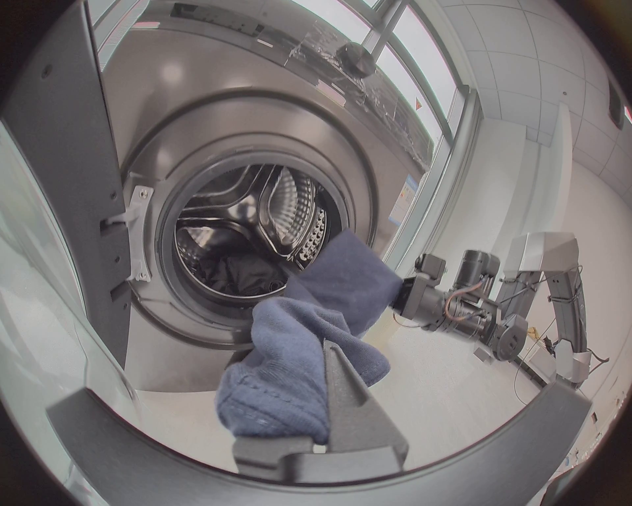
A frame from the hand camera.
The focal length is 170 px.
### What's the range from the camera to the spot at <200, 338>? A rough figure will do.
0.27m

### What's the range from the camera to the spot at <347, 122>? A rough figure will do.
0.21m

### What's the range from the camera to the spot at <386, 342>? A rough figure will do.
0.84m

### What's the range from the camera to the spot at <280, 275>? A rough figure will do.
0.42m

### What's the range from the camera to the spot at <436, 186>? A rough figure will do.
1.62m

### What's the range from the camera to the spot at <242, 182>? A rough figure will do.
0.43m

